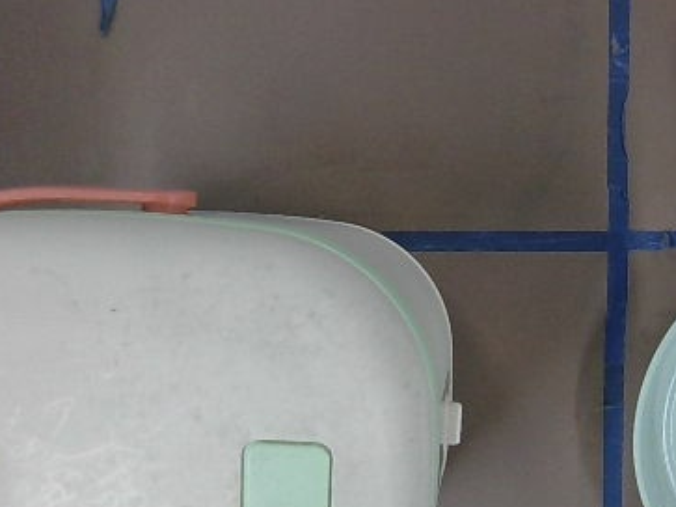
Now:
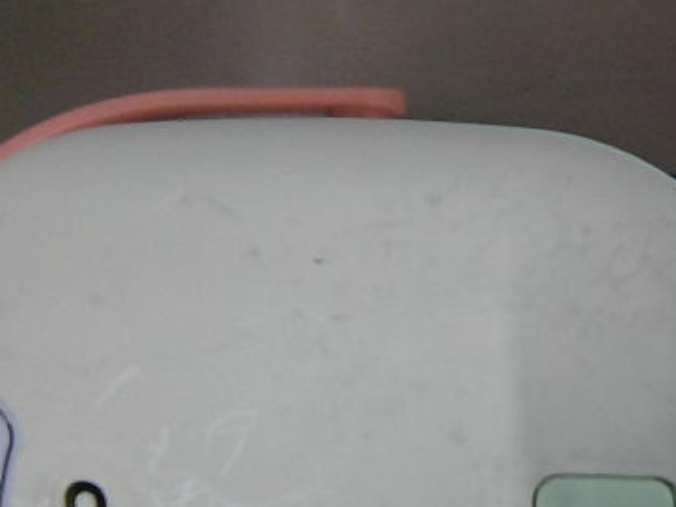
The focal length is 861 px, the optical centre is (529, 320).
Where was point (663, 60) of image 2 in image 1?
[436, 146]
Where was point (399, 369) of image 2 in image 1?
[161, 376]
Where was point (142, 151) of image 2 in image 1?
[9, 238]
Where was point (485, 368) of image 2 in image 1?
[213, 376]
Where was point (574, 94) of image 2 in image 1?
[369, 168]
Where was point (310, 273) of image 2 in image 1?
[108, 316]
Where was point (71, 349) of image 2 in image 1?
out of view
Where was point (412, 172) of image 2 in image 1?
[174, 258]
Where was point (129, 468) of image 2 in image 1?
out of view
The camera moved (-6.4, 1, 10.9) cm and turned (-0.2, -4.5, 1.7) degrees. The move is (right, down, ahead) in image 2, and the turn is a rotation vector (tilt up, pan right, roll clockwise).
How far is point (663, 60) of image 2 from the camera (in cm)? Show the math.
Match in image 1: (436, 146)
Lens distortion: small
Corrected for the turn = (436, 146) rotated by (0.2, 4.5, -1.7) degrees = (499, 146)
Parallax in x = 499 − 663 = -164 px
Pixels from centre = 499 − 529 = -30 px
Depth = (focal length × move right − pixels from centre × move ahead) / parallax = (861 × (-6.4) − (-30) × 10.9) / (-164) = (-5510.4 − (-327)) / (-164) = -5183.4 / (-164) = 31.6 cm
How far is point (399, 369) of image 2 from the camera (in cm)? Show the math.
Match in image 1: (161, 376)
Lens distortion: small
Corrected for the turn = (161, 376) rotated by (0.2, 4.5, -1.7) degrees = (240, 381)
Parallax in x = 240 − 399 = -159 px
Pixels from centre = 240 − 529 = -289 px
Depth = (focal length × move right − pixels from centre × move ahead) / parallax = (861 × (-6.4) − (-289) × 10.9) / (-159) = (-5510.4 − (-3150.1)) / (-159) = -2360.3 / (-159) = 14.8 cm
